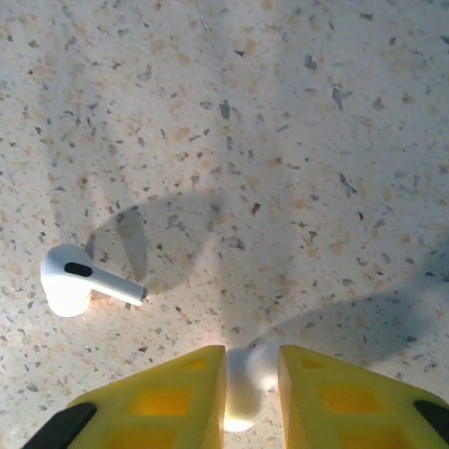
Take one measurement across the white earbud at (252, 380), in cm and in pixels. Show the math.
Real size ~ 2.6 cm
Edges: (251, 426), (253, 347)
Size in pixels = sqrt((253 - 251)**2 + (426 - 347)**2) = 79 px
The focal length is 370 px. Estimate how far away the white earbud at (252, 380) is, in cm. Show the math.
Distance = focal length * real size / size in pixels = 370 * 2.6 / 79 = 12.2 cm
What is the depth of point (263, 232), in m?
0.107
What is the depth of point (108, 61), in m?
0.111
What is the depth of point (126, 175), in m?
0.114
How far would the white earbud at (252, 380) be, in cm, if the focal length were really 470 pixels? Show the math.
Distance = focal length * real size / size in pixels = 470 * 2.6 / 79 = 15.5 cm
